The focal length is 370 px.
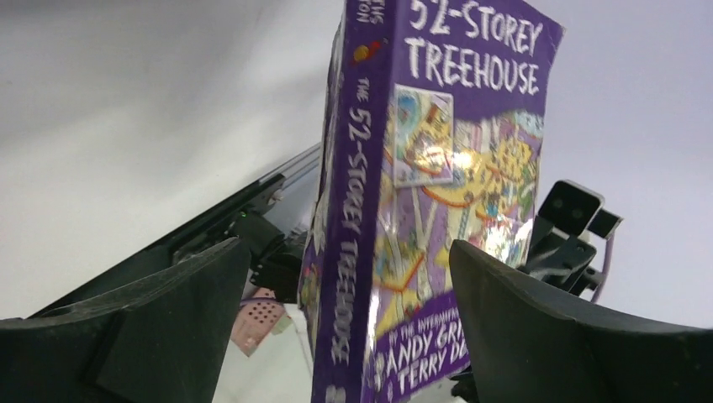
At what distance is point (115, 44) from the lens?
0.608 ft

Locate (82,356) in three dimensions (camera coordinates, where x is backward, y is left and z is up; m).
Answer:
(-0.061, 0.048, -0.026)

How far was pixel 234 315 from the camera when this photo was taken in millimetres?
133

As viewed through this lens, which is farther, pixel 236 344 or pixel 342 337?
pixel 236 344

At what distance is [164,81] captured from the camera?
0.752 feet

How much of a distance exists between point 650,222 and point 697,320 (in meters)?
0.238

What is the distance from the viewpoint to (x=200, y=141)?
0.997ft

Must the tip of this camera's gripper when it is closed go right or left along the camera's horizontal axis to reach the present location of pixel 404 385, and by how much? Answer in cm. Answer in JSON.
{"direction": "right", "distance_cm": 2.3}

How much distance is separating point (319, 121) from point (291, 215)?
22.9 cm

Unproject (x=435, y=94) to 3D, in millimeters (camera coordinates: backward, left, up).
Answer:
(-146, -30, 45)

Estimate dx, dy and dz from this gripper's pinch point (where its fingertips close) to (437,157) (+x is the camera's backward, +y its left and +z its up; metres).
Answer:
(-0.002, -0.036, 0.037)

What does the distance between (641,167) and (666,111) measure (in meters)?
0.086

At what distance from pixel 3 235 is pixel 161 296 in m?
0.190

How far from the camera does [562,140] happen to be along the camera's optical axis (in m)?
0.544

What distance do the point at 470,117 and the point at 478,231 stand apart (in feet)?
0.182

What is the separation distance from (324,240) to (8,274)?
0.220 m

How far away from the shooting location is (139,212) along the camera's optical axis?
292 millimetres

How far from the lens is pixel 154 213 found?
312 millimetres

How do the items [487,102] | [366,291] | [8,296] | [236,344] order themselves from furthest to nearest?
1. [236,344]
2. [8,296]
3. [487,102]
4. [366,291]

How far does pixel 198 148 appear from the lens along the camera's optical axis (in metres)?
0.307

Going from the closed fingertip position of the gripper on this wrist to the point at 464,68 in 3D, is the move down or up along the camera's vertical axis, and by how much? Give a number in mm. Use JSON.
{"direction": "up", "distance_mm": 75}

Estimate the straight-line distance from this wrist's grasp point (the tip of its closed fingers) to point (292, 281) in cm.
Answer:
28.3

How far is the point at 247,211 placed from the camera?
1.496 ft

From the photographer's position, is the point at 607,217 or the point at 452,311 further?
the point at 607,217

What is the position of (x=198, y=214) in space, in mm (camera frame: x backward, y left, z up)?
(-384, 172, -9)

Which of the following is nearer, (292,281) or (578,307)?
(578,307)

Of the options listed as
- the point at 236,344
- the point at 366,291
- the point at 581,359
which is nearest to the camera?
the point at 581,359
